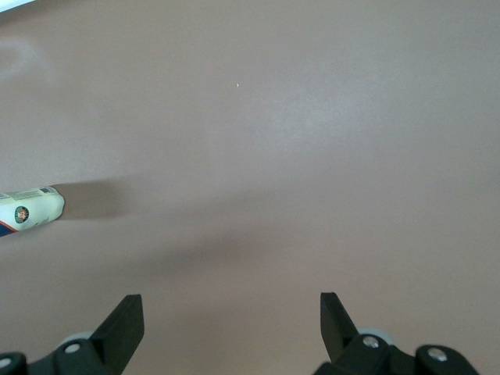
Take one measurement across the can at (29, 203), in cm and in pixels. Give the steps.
Physical size ≈ 6.8 cm
Opposite edges: (28, 190), (33, 227)
Size in pixels = √((33 - 28)² + (227 - 190)²) = 37 px
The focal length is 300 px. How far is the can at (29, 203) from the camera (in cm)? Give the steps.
Depth = focal length × physical size / size in pixels = 300 × 6.8 / 37 = 55.1 cm
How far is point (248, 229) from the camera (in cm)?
60.3
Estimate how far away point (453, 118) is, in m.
0.555
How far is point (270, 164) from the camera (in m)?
0.585
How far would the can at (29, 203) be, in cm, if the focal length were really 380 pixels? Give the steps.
Depth = focal length × physical size / size in pixels = 380 × 6.8 / 37 = 69.8 cm
